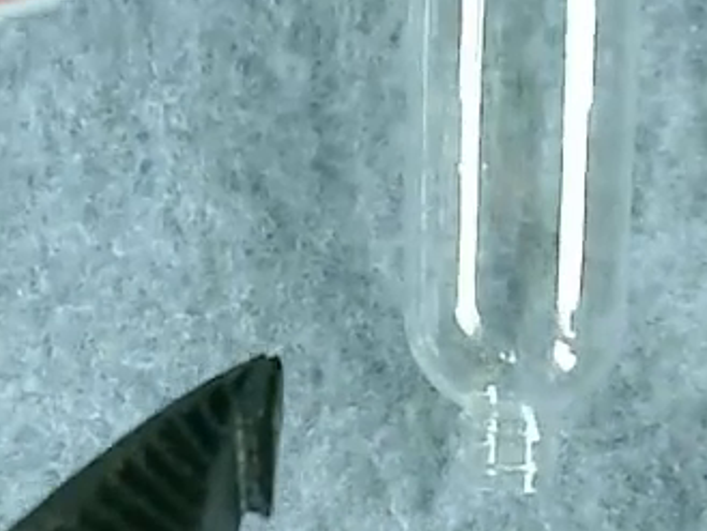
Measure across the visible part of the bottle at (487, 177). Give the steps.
Physical span ≈ 4.7 cm
Endpoints: (410, 174), (631, 183)
Span in the image = √((631 − 410)² + (183 − 174)²) = 221 px
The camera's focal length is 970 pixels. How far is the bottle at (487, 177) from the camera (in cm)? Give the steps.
Distance from the camera = focal length × physical span ÷ span in the image = 970 × 4.7 ÷ 221 = 20.6 cm
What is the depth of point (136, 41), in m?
0.191
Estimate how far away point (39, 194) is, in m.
0.192
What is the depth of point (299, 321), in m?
0.200
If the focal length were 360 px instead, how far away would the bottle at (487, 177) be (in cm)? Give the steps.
Distance from the camera = focal length × physical span ÷ span in the image = 360 × 4.7 ÷ 221 = 7.7 cm
